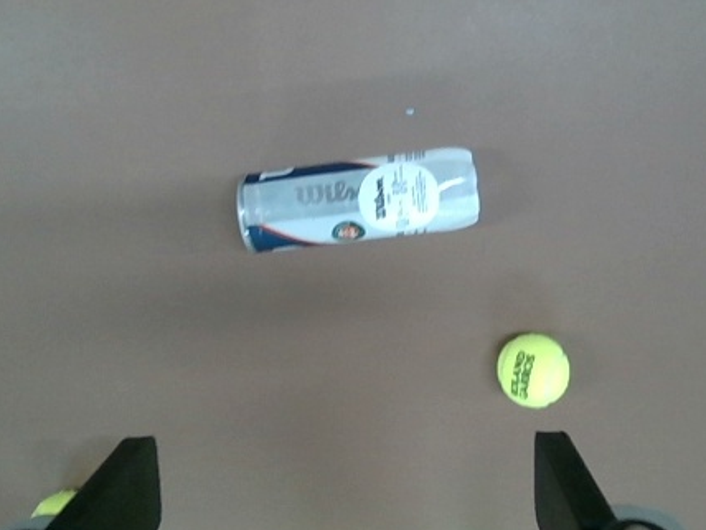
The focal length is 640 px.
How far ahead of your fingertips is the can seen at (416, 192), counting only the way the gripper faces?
Approximately 394 mm.

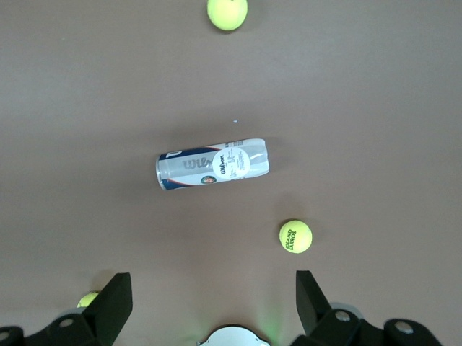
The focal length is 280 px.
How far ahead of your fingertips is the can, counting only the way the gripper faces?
Approximately 361 mm.

